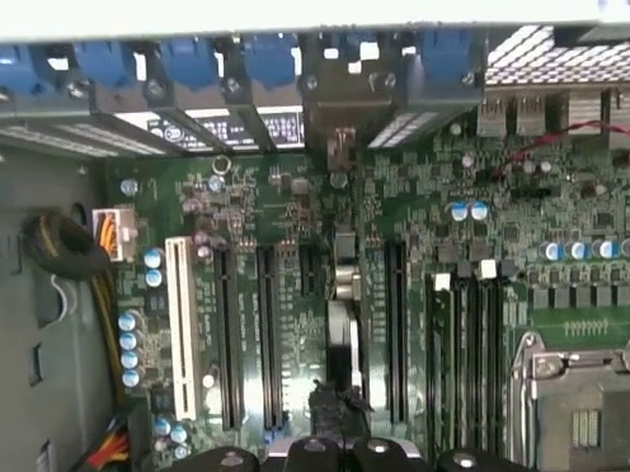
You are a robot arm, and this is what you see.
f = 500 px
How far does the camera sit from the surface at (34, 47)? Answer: About 0.117 meters.
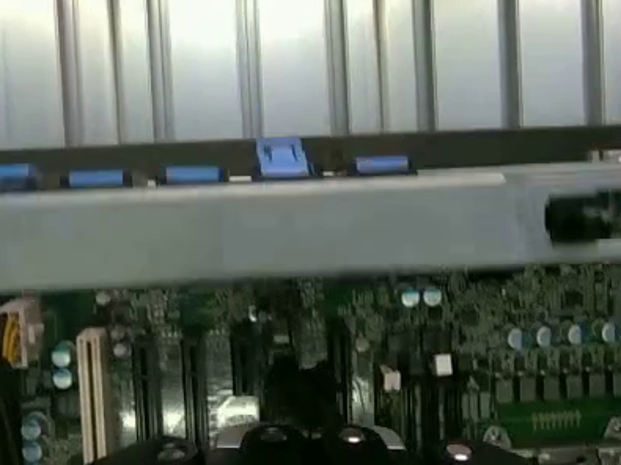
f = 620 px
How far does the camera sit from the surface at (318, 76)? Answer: About 0.276 meters.
